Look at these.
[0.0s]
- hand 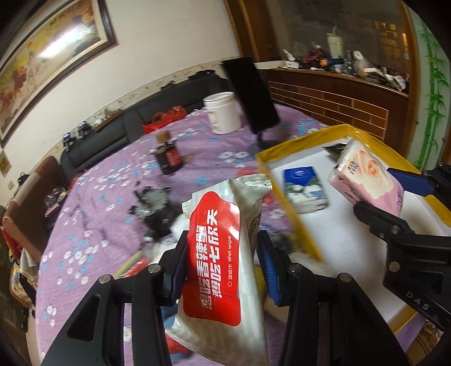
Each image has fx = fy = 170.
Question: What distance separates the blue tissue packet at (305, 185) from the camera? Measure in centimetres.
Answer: 22.2

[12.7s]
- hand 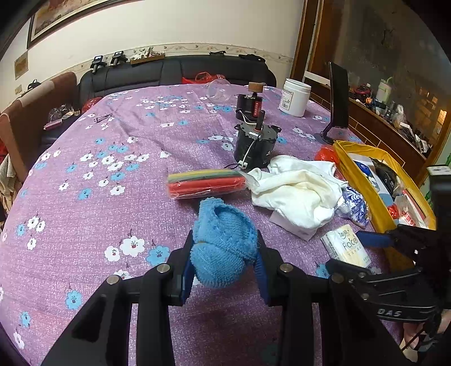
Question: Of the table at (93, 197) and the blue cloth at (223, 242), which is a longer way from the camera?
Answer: table

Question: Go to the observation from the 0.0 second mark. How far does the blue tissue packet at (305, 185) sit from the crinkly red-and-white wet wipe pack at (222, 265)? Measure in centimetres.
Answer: 18.4

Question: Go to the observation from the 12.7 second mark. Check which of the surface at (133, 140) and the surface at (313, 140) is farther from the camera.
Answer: surface at (313, 140)

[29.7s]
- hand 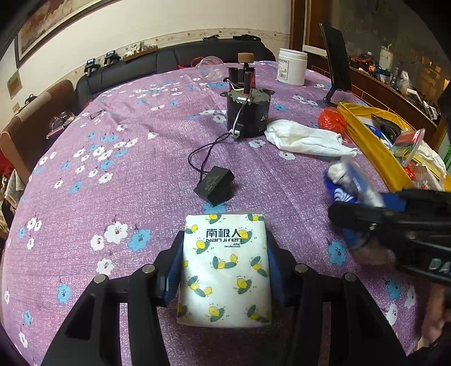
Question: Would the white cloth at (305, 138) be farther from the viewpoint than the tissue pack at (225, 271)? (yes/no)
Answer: Yes

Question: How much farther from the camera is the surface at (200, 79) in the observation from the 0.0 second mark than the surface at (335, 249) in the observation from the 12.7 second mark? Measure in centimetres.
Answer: 122.0

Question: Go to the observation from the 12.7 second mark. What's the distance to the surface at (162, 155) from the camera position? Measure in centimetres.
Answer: 24.8

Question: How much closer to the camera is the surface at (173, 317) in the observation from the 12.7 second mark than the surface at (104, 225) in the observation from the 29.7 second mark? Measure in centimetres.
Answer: 3.1

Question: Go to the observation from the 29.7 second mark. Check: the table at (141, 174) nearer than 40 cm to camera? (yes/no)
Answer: Yes

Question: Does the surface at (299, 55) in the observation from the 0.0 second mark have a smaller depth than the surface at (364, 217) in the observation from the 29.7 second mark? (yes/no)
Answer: No

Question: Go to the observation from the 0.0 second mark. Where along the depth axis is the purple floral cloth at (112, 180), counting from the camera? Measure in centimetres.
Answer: 45.5

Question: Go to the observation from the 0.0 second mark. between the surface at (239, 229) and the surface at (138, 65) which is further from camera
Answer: surface at (138, 65)

